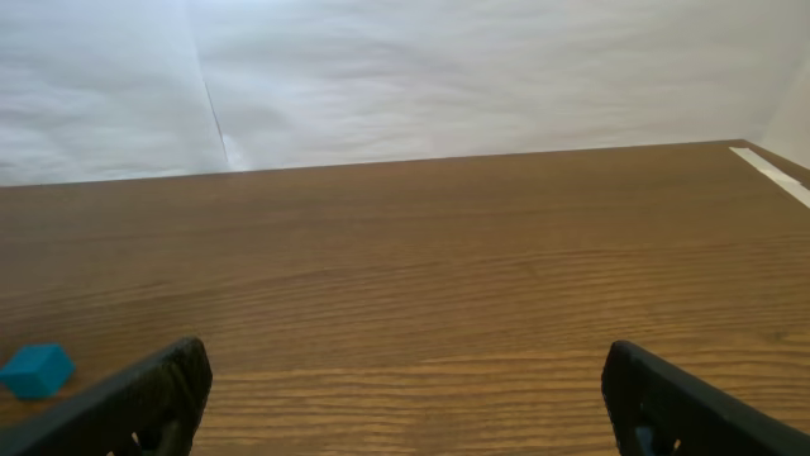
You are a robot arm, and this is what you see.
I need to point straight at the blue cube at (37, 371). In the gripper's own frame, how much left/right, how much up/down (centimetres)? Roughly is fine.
26 centimetres left, 15 centimetres down
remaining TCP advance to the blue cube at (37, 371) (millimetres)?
131 millimetres
